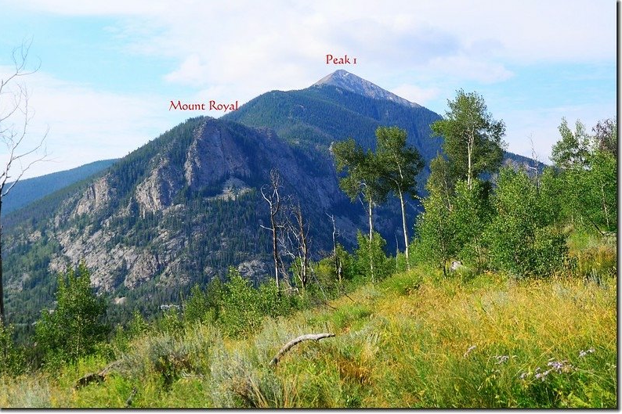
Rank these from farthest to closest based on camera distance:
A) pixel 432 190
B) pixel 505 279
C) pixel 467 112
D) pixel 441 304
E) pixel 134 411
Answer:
pixel 467 112
pixel 432 190
pixel 505 279
pixel 441 304
pixel 134 411

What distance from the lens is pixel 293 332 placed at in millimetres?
7504

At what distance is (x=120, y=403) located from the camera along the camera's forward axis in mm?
5606

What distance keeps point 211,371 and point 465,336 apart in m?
3.32

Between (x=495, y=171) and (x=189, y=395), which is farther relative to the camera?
(x=495, y=171)

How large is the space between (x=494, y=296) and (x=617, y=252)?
1853 mm

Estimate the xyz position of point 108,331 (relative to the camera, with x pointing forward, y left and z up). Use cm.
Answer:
(3650, 1727, -1063)

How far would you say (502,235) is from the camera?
15428 millimetres

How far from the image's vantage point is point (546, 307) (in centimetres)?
569

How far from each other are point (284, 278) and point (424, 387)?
22.4m

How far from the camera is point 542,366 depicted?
4296 mm

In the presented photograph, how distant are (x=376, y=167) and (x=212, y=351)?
3459cm

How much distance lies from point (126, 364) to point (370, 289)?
10137mm

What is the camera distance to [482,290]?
33.4 feet

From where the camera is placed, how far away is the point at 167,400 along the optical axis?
5492mm

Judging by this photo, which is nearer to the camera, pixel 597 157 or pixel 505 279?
pixel 505 279

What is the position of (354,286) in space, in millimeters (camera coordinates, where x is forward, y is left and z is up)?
(30531, -3108, -5647)

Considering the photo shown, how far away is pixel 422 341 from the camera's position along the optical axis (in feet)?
18.3

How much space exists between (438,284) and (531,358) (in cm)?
817

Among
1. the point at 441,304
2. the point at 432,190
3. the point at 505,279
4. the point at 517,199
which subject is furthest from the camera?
the point at 432,190

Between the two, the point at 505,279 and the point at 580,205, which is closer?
the point at 505,279

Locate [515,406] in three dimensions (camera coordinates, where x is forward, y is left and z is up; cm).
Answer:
(411, -196, -192)

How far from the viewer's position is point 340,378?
5.26m
